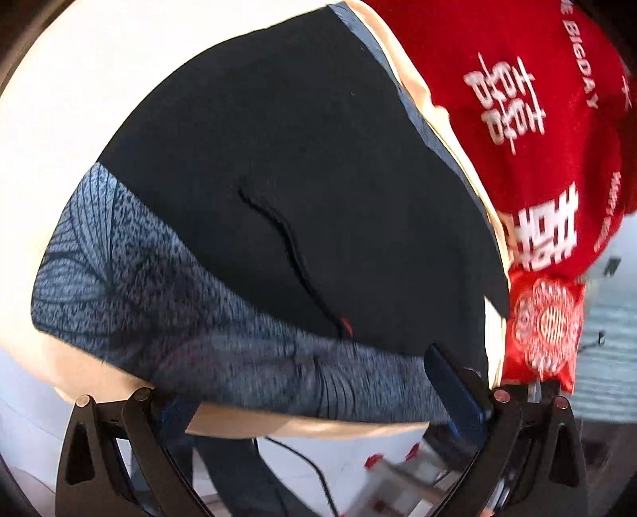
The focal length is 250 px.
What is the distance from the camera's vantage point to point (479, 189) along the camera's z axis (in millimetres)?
388

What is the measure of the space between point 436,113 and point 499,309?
1.481 feet

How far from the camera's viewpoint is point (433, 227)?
230 mm

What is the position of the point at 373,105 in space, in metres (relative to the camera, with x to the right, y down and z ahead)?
(0.044, -0.136, 0.168)

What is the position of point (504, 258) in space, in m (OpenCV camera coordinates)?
(0.509, -0.030, 0.544)

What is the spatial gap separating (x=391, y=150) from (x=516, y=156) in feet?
1.17

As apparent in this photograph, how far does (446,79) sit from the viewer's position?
0.26 metres

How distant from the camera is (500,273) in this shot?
46.3cm

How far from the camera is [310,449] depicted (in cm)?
77.1

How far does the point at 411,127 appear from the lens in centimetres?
23.0

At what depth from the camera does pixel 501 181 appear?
390 mm

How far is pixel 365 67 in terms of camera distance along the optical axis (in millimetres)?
161

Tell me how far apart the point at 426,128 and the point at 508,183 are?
28.1 cm

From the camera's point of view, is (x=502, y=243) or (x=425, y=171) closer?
(x=425, y=171)

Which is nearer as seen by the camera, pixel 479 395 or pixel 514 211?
pixel 479 395

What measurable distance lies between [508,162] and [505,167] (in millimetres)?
15

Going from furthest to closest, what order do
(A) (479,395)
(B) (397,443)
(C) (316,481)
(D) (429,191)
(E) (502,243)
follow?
(B) (397,443), (C) (316,481), (E) (502,243), (D) (429,191), (A) (479,395)
